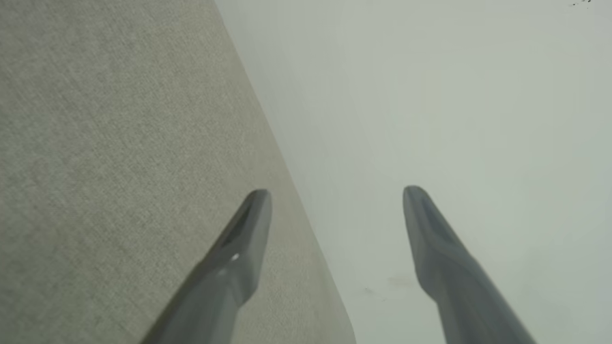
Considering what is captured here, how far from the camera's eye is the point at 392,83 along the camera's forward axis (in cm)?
60.2

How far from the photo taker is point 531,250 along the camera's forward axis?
80.6 cm

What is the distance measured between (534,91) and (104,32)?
0.667 metres

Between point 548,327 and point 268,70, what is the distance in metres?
1.145

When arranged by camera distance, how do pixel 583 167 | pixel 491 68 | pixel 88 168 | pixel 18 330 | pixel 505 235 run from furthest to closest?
pixel 505 235
pixel 583 167
pixel 491 68
pixel 88 168
pixel 18 330

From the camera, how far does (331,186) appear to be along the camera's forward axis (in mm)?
749

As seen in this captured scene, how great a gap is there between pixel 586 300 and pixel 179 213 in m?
1.212

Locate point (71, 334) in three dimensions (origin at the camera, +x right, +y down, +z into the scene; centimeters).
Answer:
(-10.5, 7.3, 16.0)

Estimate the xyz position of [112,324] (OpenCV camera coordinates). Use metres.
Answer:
(-0.097, 0.077, 0.178)

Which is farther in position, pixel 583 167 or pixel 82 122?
pixel 583 167

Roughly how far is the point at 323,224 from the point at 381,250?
0.172m

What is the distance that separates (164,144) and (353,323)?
0.976 m

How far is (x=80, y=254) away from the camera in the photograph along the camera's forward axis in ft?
0.554

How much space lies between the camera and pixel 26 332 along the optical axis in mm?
144

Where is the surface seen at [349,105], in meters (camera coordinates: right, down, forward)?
(0.083, -0.128, 0.636)

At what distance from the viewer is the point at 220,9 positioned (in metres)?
0.569

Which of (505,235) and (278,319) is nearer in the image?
(278,319)

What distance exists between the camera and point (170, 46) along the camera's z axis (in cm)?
26.8

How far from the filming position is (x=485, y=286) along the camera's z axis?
2.53 inches

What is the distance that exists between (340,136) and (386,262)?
0.396 metres

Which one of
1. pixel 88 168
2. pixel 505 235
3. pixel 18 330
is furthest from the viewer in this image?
pixel 505 235

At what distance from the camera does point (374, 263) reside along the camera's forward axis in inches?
34.52

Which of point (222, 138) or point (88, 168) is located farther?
point (222, 138)
